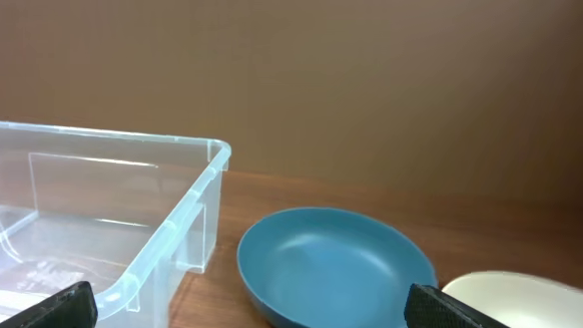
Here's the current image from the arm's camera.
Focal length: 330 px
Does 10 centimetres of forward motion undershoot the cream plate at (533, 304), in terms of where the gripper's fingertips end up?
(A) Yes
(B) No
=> (A) Yes
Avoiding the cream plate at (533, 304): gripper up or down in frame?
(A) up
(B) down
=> (A) up
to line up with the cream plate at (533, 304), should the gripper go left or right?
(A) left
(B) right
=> (B) right
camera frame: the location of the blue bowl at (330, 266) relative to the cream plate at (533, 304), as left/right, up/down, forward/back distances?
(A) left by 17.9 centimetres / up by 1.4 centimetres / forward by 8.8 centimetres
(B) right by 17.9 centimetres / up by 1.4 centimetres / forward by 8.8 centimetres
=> (A) left by 17.9 centimetres / up by 1.4 centimetres / forward by 8.8 centimetres
